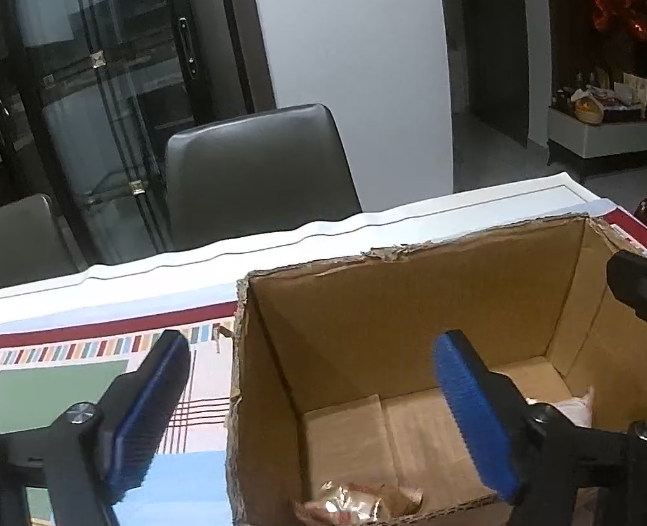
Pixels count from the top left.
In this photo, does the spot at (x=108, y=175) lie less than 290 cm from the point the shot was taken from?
Yes
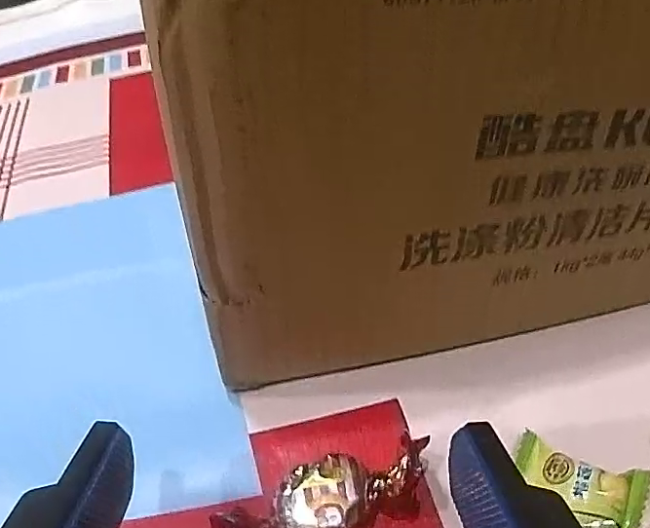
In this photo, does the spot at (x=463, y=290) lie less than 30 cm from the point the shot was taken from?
Yes
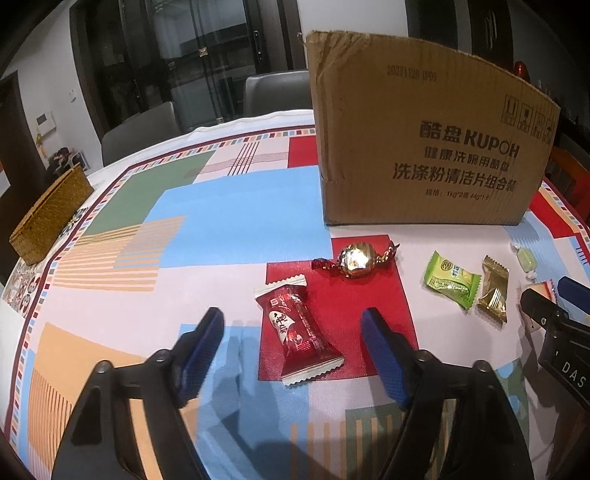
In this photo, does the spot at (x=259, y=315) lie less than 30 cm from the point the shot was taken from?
Yes
